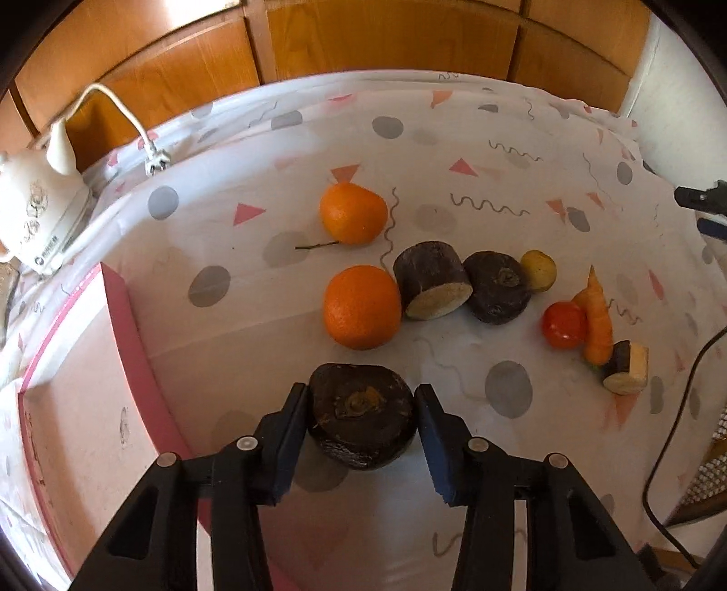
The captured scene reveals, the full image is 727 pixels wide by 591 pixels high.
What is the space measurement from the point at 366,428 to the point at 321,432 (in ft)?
0.057

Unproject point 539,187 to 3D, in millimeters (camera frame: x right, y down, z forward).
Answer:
(168, -121, 204)

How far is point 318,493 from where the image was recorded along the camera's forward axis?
10.9 centimetres

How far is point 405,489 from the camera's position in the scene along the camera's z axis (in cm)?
11.0

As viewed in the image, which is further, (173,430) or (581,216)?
(581,216)

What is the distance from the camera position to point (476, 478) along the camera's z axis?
0.206ft

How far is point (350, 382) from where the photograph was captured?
11.0cm

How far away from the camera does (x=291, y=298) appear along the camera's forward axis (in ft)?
0.504

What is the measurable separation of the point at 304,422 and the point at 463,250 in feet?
0.458

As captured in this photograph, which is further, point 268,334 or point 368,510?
point 268,334

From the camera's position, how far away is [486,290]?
0.133 metres

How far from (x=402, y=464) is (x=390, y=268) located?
107 mm

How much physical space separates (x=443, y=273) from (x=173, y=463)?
0.128 m

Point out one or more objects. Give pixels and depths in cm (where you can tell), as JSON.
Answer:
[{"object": "dark brown root chunk", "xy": [362, 420], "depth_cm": 10.0}, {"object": "black cable", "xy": [672, 431]}, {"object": "small yellow potato", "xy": [538, 270], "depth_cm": 14.1}, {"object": "red tomato", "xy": [564, 325], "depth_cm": 12.6}, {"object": "pink tray", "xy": [91, 409]}, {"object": "carrot", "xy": [597, 318], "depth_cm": 11.6}]

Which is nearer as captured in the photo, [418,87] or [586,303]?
[586,303]

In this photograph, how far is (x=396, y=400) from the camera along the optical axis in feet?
0.345

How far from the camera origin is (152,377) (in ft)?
0.420

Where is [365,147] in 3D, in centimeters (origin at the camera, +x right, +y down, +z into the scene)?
(0.3, -15.3, 21.9)
